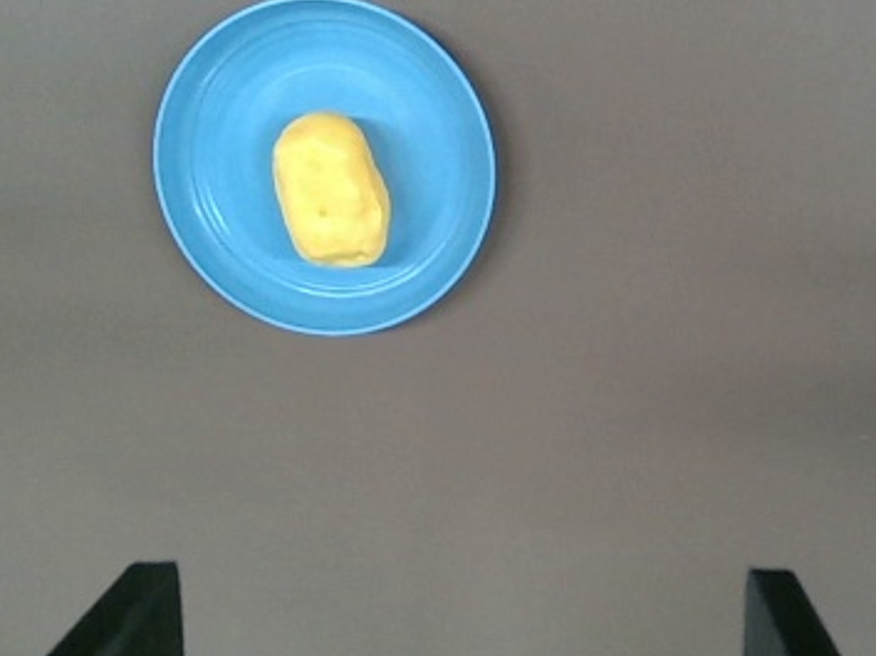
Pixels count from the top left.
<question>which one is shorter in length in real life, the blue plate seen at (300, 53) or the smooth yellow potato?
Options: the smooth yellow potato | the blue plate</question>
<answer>the smooth yellow potato</answer>
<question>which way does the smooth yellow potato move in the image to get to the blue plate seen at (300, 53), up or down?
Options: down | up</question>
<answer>up</answer>
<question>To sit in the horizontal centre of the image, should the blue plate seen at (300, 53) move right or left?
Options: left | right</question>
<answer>right</answer>
